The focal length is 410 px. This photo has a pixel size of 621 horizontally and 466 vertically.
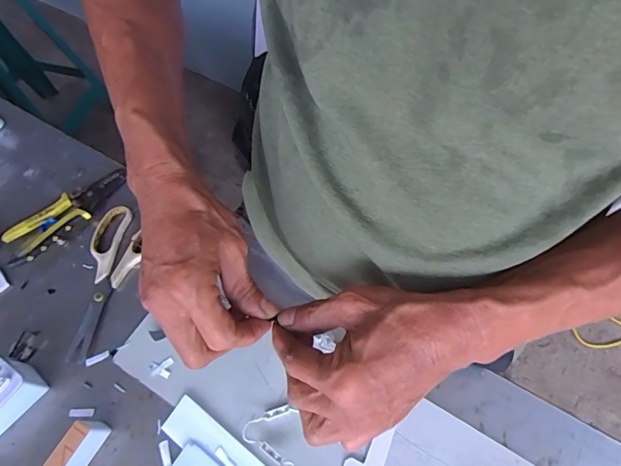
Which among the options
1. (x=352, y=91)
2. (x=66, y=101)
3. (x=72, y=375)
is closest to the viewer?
(x=352, y=91)

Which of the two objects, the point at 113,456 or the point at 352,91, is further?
the point at 113,456

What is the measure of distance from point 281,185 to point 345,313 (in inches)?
4.35

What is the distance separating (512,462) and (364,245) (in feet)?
0.96

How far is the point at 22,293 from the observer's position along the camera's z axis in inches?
20.09

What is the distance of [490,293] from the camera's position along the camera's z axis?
25.1 centimetres

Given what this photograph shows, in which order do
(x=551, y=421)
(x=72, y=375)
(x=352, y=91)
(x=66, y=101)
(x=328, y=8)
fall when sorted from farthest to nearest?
(x=66, y=101) → (x=72, y=375) → (x=551, y=421) → (x=352, y=91) → (x=328, y=8)

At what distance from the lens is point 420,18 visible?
18.6 cm

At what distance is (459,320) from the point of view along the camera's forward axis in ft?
0.80

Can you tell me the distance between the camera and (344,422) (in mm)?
250

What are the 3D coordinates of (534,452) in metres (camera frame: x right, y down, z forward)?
(0.218, 0.212, 0.397)

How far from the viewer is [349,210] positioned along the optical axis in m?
0.26

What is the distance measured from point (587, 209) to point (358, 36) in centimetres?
17.2

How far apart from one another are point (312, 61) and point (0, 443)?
490 mm

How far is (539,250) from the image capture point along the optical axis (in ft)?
0.82

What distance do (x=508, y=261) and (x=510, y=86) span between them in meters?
0.12

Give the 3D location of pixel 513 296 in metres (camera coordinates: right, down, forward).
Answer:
(0.126, 0.039, 0.247)

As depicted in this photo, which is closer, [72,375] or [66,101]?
[72,375]

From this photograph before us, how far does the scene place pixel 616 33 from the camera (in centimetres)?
15.2

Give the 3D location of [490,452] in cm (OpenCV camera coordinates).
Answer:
(17.6, 21.3, 40.0)

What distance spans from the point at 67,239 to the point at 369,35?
488mm

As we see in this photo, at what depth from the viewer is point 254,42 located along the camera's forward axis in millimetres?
1106

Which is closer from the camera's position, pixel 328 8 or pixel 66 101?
pixel 328 8
